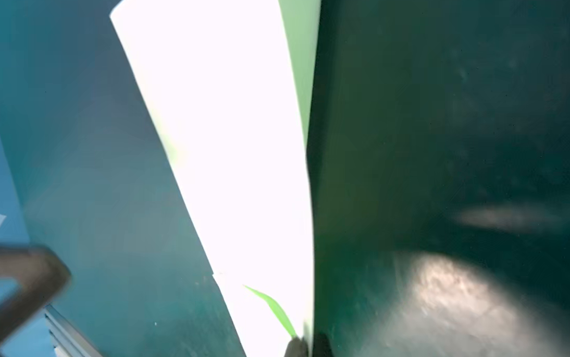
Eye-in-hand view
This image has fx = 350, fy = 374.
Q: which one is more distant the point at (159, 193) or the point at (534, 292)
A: point at (159, 193)
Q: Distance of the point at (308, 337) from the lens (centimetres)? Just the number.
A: 10.4
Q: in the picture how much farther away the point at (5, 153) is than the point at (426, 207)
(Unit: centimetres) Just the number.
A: 46.3
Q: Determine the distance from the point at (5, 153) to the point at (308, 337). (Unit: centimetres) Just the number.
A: 64.9
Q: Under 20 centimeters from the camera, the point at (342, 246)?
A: Yes.
